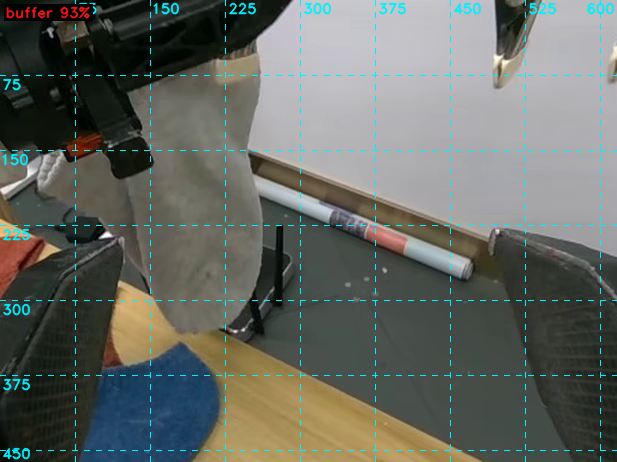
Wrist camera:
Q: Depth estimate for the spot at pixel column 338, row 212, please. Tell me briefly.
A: 1229 millimeters, roughly.
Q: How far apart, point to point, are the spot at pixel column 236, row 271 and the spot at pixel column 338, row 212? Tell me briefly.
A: roughly 926 millimeters
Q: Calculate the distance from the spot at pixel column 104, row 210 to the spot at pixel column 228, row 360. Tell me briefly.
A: ~124 millimeters
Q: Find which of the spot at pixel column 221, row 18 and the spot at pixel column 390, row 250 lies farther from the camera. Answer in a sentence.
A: The spot at pixel column 390, row 250 is the more distant one.
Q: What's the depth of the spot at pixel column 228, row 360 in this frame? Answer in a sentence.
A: The camera is 318 millimeters from the spot at pixel column 228, row 360.
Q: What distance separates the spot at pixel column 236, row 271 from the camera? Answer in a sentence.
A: I'd say 312 millimeters.
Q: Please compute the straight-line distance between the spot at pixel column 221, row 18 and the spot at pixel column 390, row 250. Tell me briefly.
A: About 1074 millimeters.
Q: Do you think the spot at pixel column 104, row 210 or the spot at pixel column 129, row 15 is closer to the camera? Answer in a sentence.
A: I'd say the spot at pixel column 129, row 15.
